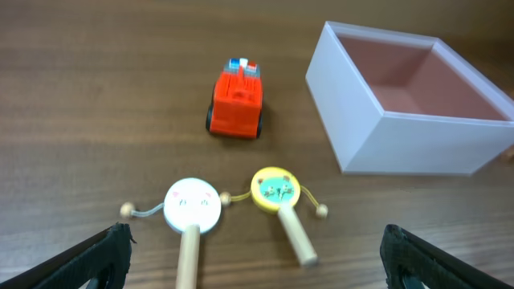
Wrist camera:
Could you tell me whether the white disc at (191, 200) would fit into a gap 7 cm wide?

Yes.

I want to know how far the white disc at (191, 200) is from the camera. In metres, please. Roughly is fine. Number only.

0.23

